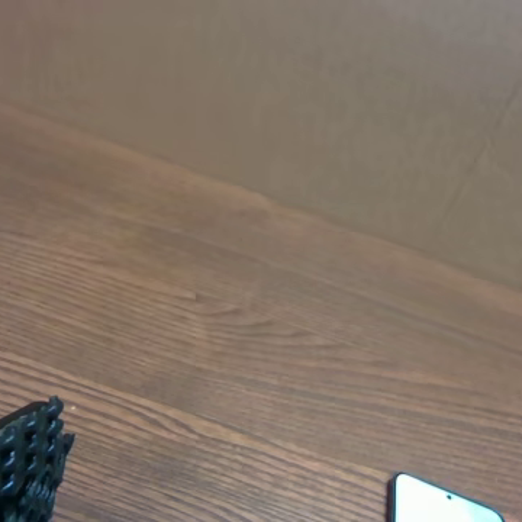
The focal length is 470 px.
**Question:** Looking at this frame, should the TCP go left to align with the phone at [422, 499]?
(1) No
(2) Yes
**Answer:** (1) No

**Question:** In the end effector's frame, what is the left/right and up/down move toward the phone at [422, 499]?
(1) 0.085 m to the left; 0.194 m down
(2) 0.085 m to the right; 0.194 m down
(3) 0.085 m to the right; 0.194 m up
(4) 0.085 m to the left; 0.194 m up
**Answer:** (2) 0.085 m to the right; 0.194 m down

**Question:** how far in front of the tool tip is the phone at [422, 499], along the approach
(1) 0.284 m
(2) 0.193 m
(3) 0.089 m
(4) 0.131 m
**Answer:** (4) 0.131 m

